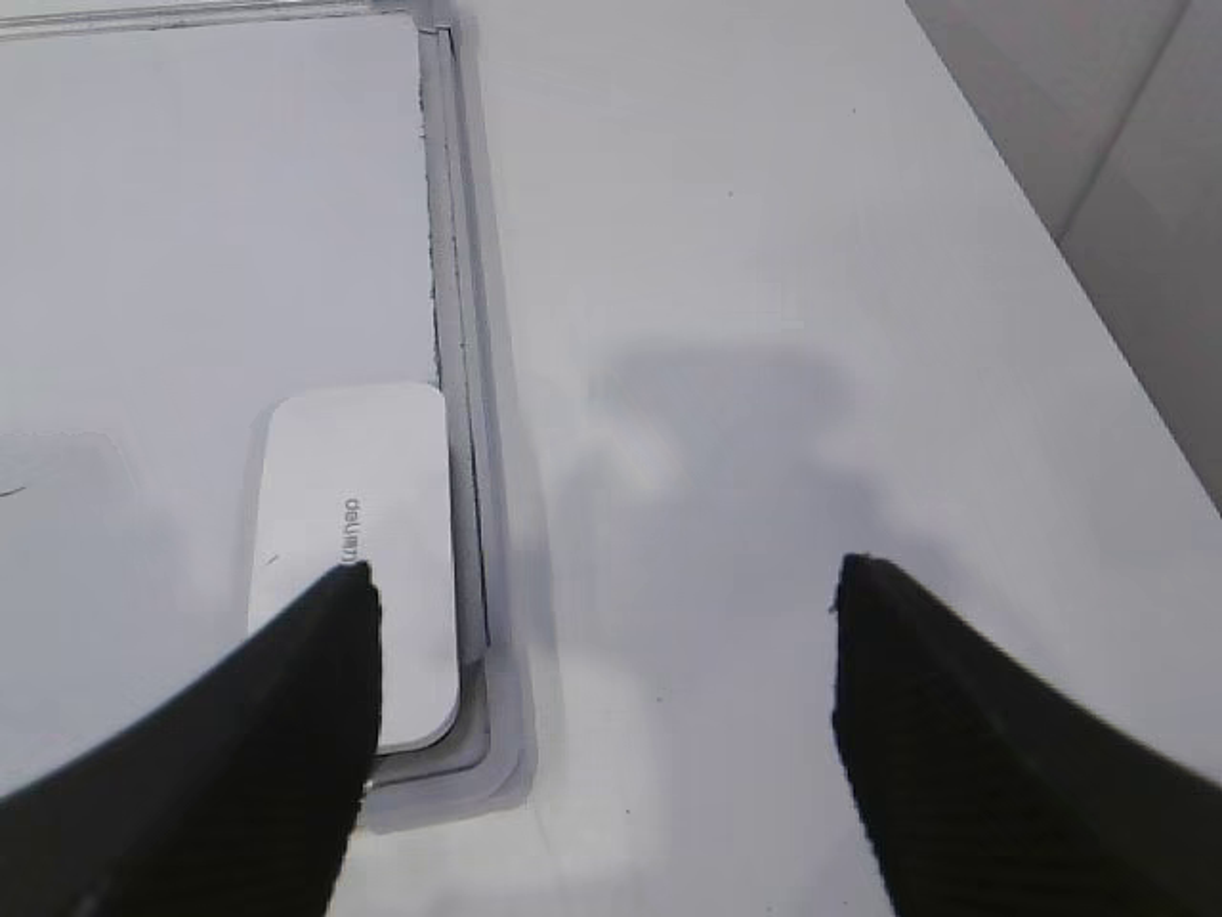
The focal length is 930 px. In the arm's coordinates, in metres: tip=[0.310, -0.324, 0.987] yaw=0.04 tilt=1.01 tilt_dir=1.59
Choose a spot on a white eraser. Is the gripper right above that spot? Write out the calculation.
White eraser: at (354, 488)
Where the gripper would land: (575, 861)
Offset right in the picture ≈ -0.074 m
Offset up in the picture ≈ 0.108 m
Picture right, in the arm's axes = (cos(yaw), sin(yaw)) = (cos(0.04), sin(0.04)) = (0.999, 0.040)
Picture up, in the arm's axes = (-sin(yaw), cos(yaw)) = (-0.040, 0.999)
Move = offset right × picture right + offset up × picture up = -0.074 × (0.999, 0.040) + 0.108 × (-0.040, 0.999) = (-0.078, 0.105) m
Goal = tip + move = (0.310, -0.324) + (-0.078, 0.105) = (0.232, -0.219) m
Distance to move = √((-0.078)² + 0.105²) = 0.131 m
Lined up (within 0.02 m)? 0.131 ≥ 0.02, so no
